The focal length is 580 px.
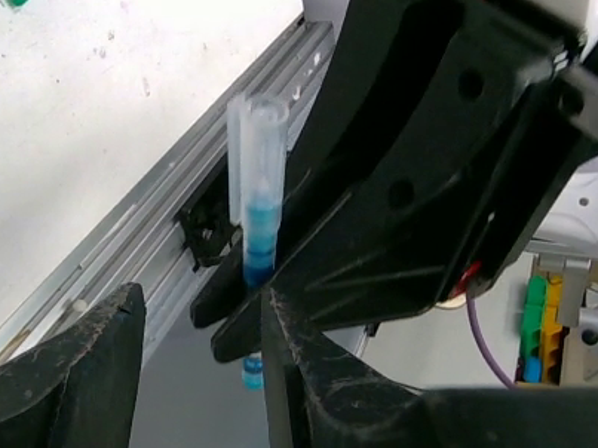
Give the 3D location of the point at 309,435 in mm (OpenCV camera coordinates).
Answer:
(1, 25, 69)

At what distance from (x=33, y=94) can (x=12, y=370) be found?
30.3 centimetres

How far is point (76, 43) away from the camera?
1.224 feet

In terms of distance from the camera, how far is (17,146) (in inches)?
13.20

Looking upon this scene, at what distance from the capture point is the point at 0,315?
33.5 cm

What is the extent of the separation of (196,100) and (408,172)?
38.2 centimetres

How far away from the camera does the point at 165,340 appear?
500 millimetres

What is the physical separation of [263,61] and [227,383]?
0.35 metres

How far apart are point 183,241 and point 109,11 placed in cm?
20.5

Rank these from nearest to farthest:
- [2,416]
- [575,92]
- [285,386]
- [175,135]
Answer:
1. [2,416]
2. [285,386]
3. [575,92]
4. [175,135]

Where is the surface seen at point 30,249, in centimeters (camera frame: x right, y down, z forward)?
(-17.1, 1.6, 35.2)

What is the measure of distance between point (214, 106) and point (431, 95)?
16.12 inches

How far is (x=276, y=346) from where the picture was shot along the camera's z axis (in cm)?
10.8

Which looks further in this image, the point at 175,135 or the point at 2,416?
the point at 175,135

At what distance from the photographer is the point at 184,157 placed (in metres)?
0.50

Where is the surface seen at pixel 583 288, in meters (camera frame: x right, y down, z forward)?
(0.422, 0.097, 0.926)

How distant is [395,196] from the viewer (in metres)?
0.17

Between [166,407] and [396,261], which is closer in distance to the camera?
[396,261]

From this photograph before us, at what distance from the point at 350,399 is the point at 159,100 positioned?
42.0 centimetres

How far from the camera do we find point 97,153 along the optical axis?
1.313ft

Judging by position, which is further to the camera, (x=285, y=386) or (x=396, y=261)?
(x=396, y=261)

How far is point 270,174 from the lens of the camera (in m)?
0.14

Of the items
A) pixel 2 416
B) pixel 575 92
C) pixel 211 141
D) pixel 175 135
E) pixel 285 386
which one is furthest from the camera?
pixel 211 141
